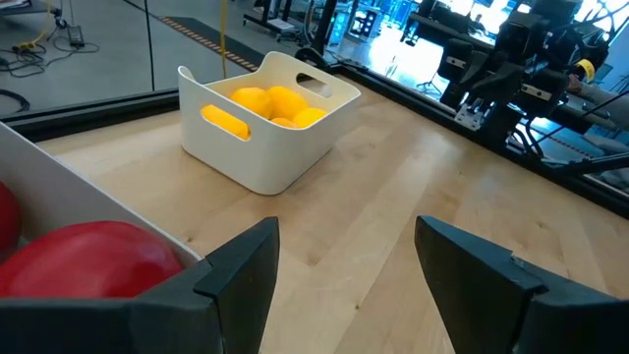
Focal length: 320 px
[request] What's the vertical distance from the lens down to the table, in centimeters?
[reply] 19.9cm.
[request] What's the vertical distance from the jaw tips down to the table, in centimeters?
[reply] 12.7cm.
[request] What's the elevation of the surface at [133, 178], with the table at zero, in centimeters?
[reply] 0.0cm.
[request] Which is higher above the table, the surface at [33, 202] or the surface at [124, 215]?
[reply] The surface at [124, 215].
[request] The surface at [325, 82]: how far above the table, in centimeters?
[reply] 7.1cm.
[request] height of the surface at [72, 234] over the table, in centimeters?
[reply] 9.7cm.
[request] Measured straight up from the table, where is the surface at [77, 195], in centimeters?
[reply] 7.2cm.
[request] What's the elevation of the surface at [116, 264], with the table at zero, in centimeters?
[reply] 9.9cm.
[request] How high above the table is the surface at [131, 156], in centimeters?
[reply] 0.0cm.
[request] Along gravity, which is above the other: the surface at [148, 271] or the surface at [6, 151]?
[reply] The surface at [148, 271].
